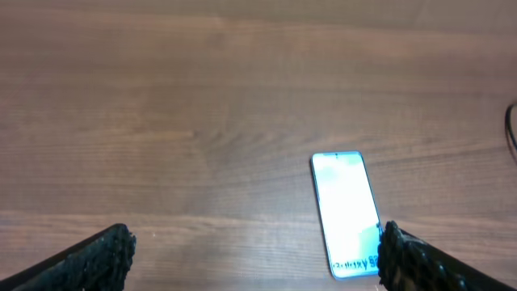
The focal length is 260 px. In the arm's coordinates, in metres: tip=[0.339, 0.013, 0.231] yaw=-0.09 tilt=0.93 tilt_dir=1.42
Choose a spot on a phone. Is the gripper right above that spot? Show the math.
Phone: pixel (350, 221)
Going straight down, the gripper lands at: (241, 266)
Offset right in the image ~ 0.136 m
Offset up in the image ~ 0.052 m
Image right, in the arm's axes = (cos(yaw), sin(yaw)) = (cos(-0.09), sin(-0.09)) = (0.996, -0.090)
Image up, in the arm's axes = (-sin(yaw), cos(yaw)) = (0.090, 0.996)
Move = offset right * image right + offset up * image up = 0.136 * (0.996, -0.090) + 0.052 * (0.090, 0.996) = (0.140, 0.040) m
Target = tip + move = (0.339, 0.013) + (0.140, 0.040) = (0.479, 0.053) m
Length of the move = sqrt(0.140**2 + 0.040**2) = 0.146 m
Lined up (within 0.02 m)? 0.146 >= 0.02, so no
